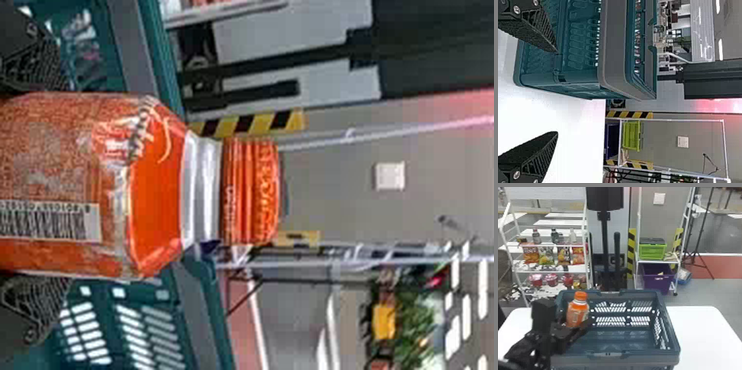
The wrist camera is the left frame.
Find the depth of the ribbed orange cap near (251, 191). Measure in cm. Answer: 14.3
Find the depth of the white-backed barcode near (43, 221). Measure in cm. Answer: 12.4
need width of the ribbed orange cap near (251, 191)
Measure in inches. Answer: 0.8
